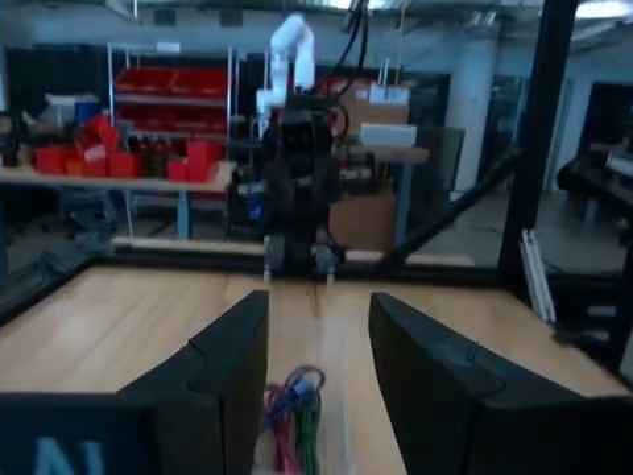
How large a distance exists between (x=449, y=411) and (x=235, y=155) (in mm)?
3612

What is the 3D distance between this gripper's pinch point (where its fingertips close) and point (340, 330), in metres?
0.461

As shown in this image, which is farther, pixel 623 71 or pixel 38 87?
pixel 623 71

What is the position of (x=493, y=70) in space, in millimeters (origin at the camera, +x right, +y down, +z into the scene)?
(1914, -1812, 4765)

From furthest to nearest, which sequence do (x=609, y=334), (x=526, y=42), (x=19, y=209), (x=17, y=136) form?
(x=526, y=42) > (x=19, y=209) > (x=17, y=136) > (x=609, y=334)

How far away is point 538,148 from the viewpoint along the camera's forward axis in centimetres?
68.8

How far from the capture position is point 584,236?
435.0cm

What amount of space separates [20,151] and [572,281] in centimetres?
269.9

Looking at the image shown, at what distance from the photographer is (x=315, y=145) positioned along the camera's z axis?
553 millimetres

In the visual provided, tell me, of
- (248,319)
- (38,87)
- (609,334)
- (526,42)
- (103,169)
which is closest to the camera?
(248,319)

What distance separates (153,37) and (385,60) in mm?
2388

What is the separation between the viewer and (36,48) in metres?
4.174

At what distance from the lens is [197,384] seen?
2.37 inches

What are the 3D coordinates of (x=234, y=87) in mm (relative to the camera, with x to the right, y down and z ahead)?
(-745, -1339, 3785)

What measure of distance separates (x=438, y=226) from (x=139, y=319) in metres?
0.487

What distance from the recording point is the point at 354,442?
363 mm

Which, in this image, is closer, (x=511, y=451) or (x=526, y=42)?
(x=511, y=451)

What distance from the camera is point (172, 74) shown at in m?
3.799

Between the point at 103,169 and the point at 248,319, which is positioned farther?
the point at 103,169

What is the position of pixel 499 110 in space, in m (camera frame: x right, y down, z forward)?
(2.011, -1.410, 4.868)

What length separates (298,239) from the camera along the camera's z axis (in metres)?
0.724

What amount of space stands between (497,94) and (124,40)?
4027mm

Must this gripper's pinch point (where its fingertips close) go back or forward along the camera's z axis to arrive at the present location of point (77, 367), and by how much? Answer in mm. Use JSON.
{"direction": "forward", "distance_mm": 319}

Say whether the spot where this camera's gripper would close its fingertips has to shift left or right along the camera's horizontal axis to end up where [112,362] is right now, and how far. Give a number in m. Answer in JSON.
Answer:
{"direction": "left", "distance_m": 0.222}

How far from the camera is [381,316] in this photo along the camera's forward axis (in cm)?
9.6

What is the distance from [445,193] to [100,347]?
9.131 ft

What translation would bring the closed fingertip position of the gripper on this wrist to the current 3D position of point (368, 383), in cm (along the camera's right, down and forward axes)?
(5.1, 13.3, 34.0)
